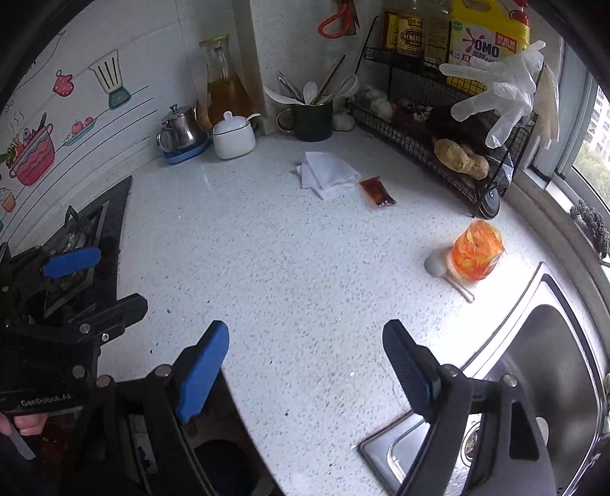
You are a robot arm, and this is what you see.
Of the two, the point at (175, 204) and the point at (379, 274), the farther is the point at (175, 204).
The camera sees the point at (309, 304) at a depth of 25.1 centimeters.
The distance from the camera to the point at (193, 404) is 6.5 centimeters.
The depth of the point at (367, 430) is 17.0 centimeters.
